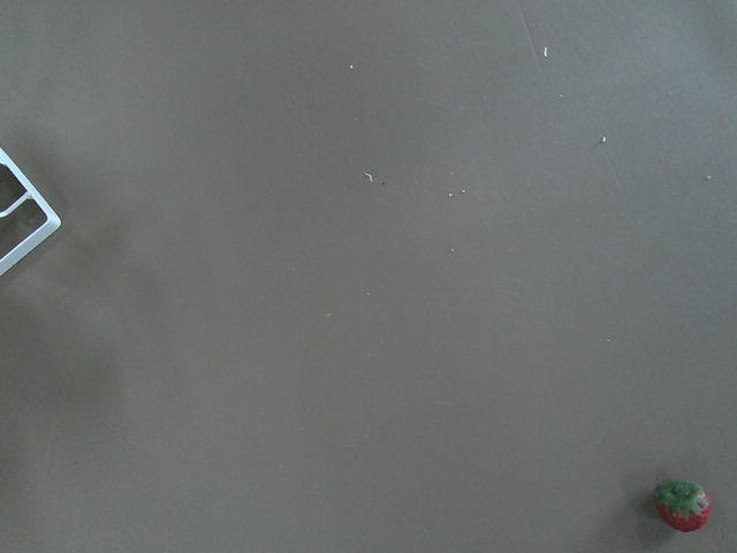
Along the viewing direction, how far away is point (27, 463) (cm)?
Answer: about 36.6 cm
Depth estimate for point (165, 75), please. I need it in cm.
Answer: about 40.1 cm
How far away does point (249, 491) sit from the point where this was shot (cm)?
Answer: about 36.5 cm
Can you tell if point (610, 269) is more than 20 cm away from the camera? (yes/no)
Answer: yes
